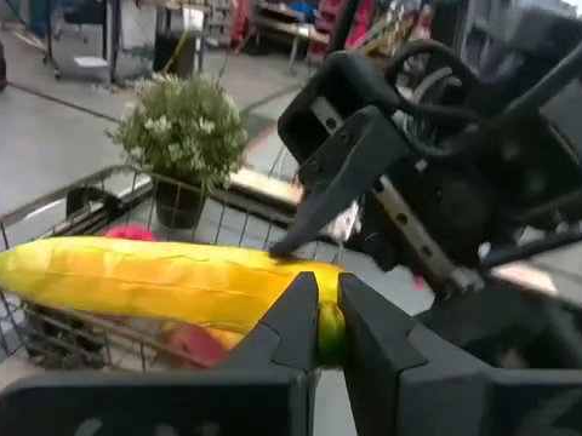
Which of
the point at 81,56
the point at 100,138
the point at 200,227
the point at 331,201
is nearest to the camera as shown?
the point at 331,201

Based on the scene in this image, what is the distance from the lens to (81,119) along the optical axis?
2.95 m

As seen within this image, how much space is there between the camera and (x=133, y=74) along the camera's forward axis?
3.91 meters

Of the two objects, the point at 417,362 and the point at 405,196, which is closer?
the point at 417,362

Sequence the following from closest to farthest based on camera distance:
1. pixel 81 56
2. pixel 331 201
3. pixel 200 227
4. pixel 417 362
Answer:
pixel 417 362 < pixel 331 201 < pixel 200 227 < pixel 81 56

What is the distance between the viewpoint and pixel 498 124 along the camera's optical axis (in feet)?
0.58

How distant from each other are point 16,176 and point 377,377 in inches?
99.78

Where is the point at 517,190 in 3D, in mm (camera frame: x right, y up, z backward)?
(106, 13, -183)

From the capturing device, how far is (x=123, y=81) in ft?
12.27

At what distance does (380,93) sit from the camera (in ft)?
0.63

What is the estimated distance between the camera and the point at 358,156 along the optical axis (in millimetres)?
176

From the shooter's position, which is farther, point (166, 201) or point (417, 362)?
point (166, 201)

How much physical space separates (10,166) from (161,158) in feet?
7.20

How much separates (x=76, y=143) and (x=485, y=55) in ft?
9.33

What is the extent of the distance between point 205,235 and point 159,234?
0.215 feet

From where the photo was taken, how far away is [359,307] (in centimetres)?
8.2

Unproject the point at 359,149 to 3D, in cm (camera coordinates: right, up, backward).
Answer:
(3.1, 3.1, -17.6)

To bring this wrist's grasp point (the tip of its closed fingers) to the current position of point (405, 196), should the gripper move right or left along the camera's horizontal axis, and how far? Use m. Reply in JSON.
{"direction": "right", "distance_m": 0.049}

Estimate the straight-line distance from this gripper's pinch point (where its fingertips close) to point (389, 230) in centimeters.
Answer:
11.1

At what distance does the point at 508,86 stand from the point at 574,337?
0.13 meters

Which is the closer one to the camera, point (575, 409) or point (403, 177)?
point (575, 409)

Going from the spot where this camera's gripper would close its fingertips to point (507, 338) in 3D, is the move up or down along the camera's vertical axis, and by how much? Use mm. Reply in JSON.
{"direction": "down", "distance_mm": 33}

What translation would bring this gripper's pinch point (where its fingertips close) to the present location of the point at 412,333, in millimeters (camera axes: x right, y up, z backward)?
(12, -1, 39)

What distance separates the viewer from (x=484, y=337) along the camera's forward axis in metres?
0.17

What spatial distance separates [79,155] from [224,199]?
219.4 centimetres

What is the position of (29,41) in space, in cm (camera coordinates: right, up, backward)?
(-274.8, 185.5, -410.2)

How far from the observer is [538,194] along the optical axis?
17.7 cm
